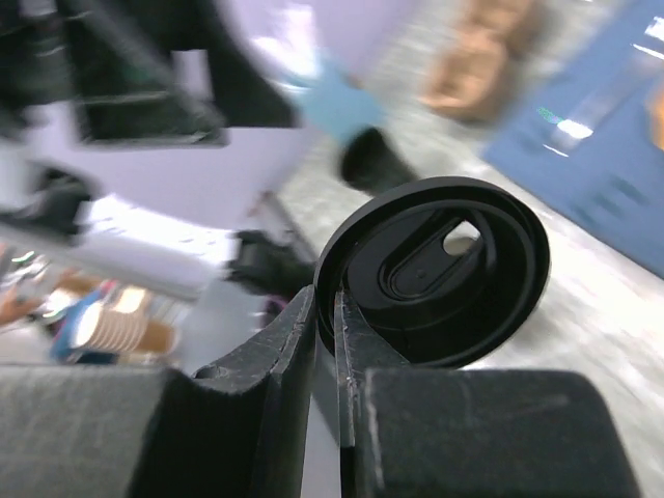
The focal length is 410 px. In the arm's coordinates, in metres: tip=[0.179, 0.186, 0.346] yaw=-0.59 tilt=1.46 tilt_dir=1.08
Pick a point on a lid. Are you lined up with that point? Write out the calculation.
Lid: pixel (446, 270)
Going straight down, the gripper lands at: (325, 297)
Gap right in the picture: about 0.029 m
Gap up in the picture: about 0.017 m
Picture right, in the arm's axes = (cos(yaw), sin(yaw)) = (cos(-0.59), sin(-0.59)) = (0.831, -0.556)
Picture up, in the arm's axes = (-sin(yaw), cos(yaw)) = (0.556, 0.831)
Move = gap right * picture right + gap up * picture up = 0.029 * (0.831, -0.556) + 0.017 * (0.556, 0.831) = (0.034, -0.002) m
Target = tip + move = (0.179, 0.186) + (0.034, -0.002) = (0.213, 0.184) m
Distance to move = sqrt(0.034^2 + (-0.002)^2) = 0.034 m
Lined up (within 0.02 m)? 0.034 >= 0.02, so no
